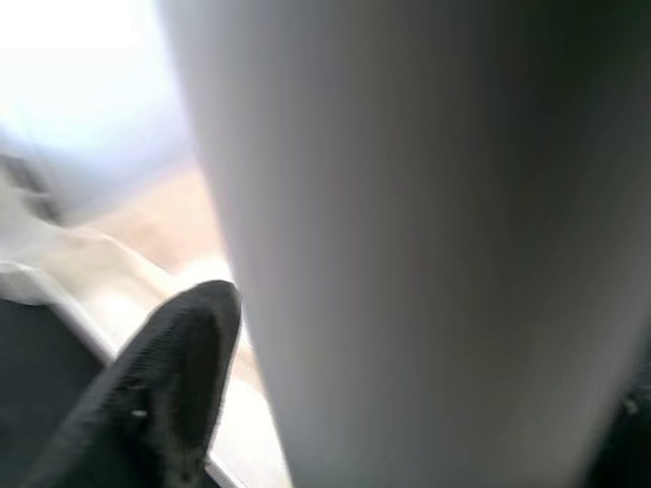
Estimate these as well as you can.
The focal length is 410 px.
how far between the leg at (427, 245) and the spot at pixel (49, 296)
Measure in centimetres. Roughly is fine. 33
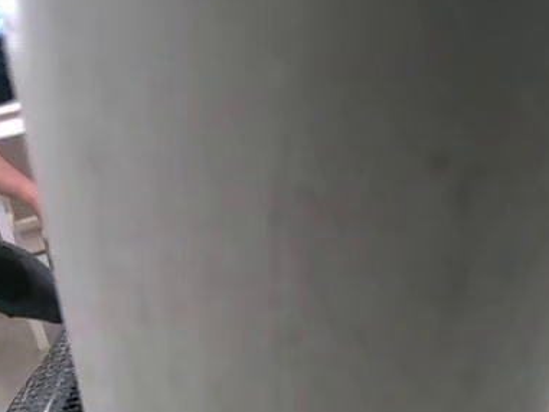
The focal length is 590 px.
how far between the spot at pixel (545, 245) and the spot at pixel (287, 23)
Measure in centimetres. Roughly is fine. 3
